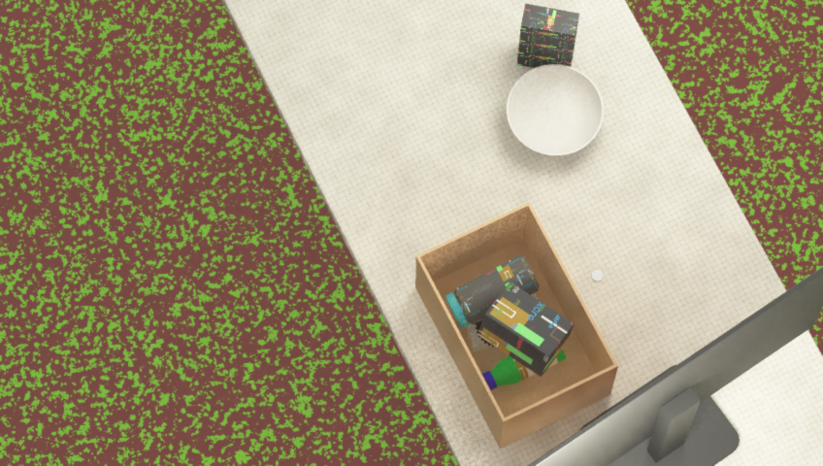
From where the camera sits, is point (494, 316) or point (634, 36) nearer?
point (494, 316)

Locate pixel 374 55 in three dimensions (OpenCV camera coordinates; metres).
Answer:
(-0.062, -0.295, 4.819)

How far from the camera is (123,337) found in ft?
18.528

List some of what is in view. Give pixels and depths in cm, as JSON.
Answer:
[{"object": "jar", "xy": [489, 289], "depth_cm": 455.5}, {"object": "box", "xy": [546, 36], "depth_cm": 467.1}]

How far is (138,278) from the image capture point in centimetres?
568.6

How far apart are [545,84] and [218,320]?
113.7 cm

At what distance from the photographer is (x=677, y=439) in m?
4.524

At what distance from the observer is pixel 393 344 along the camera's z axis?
222.25 inches

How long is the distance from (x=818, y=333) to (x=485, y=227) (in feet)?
4.289

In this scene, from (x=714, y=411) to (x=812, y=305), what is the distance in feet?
0.990

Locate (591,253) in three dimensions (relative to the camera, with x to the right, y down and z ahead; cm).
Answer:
(29.3, 3.4, 471.2)

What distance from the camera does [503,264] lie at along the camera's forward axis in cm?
457.9

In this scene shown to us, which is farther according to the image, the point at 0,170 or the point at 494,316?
the point at 0,170

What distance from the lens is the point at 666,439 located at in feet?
14.618

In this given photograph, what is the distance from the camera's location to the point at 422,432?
5590 millimetres

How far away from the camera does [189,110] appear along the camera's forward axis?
579.6cm

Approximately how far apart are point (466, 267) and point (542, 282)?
0.125 meters

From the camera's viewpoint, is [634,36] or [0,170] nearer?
[634,36]
